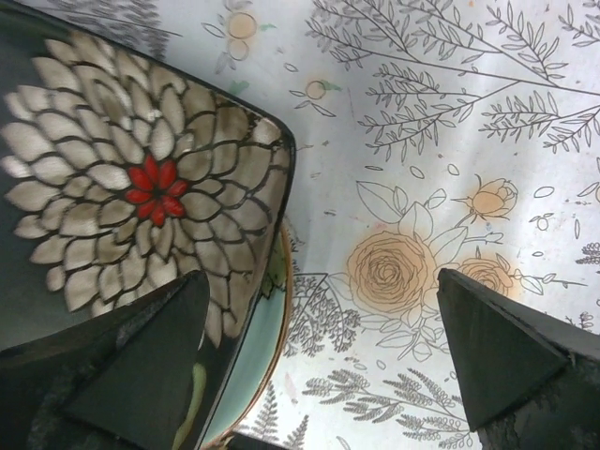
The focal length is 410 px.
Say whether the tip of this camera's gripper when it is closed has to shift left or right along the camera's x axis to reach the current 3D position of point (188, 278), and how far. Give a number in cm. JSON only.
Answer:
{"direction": "left", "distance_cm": 4.4}

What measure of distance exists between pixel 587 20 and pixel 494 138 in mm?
56

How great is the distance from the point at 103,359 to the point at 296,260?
0.12 meters

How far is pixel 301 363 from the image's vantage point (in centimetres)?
20.2

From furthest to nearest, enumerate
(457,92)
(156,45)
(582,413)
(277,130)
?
(156,45)
(457,92)
(277,130)
(582,413)

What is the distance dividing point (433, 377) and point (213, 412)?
10.3cm

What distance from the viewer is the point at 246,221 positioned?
0.16m

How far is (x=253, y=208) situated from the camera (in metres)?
0.16

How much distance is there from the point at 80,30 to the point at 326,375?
0.18 metres

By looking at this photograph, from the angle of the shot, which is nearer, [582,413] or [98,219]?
[582,413]

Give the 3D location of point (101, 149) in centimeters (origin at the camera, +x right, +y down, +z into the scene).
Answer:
(-8.2, -3.1, 17.4)

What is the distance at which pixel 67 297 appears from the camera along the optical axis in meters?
0.19

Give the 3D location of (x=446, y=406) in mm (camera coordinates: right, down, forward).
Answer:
(72, 89, 192)

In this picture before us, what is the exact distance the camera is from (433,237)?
0.18 meters

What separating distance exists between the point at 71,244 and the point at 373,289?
138 millimetres

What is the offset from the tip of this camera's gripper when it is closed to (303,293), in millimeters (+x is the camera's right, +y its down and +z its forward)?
(-7, 13, 47)

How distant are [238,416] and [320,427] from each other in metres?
0.05

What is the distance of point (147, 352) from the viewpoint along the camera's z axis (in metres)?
0.10

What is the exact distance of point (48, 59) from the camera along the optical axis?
6.41 inches

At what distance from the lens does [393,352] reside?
192 millimetres

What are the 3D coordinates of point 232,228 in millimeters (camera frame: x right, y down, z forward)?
(-27, 1, 166)

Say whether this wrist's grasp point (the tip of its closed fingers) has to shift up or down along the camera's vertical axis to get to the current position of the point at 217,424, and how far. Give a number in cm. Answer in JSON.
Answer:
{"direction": "down", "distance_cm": 6.9}

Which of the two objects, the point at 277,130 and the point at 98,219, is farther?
the point at 98,219

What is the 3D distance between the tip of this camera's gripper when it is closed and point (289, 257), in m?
0.03

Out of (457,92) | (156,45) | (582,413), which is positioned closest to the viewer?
(582,413)

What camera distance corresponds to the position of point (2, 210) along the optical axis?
0.19 meters
